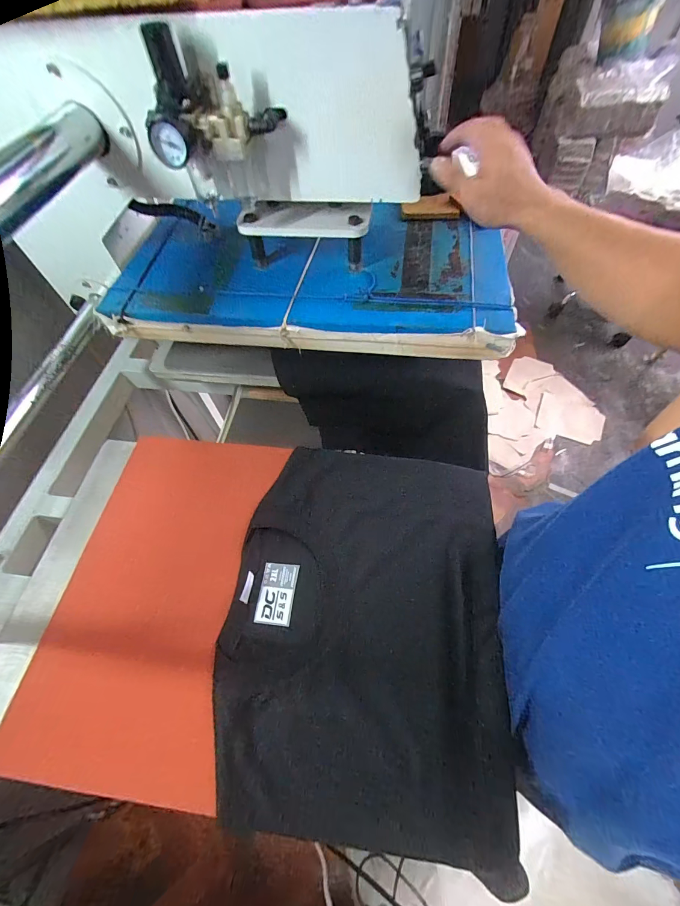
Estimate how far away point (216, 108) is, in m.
0.326
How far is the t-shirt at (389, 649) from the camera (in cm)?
40.7
